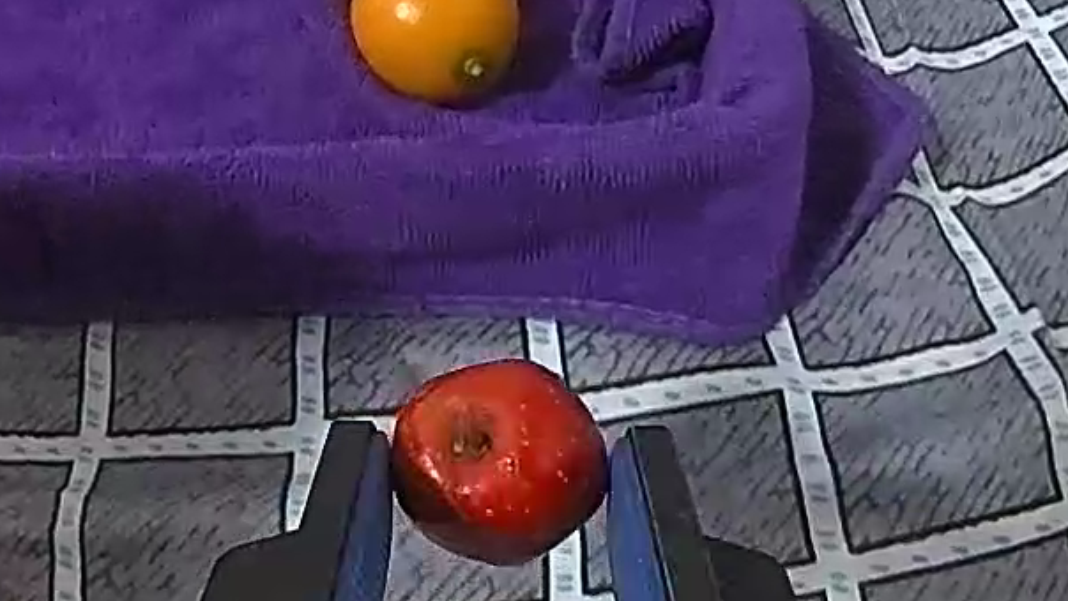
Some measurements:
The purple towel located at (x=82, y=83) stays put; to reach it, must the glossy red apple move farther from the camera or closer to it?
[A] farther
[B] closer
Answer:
[A] farther
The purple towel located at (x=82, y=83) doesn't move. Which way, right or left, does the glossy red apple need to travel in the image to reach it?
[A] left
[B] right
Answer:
[A] left
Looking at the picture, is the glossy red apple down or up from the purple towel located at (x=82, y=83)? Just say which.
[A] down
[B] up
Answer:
[A] down
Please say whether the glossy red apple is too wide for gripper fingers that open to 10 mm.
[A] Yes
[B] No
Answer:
[A] Yes
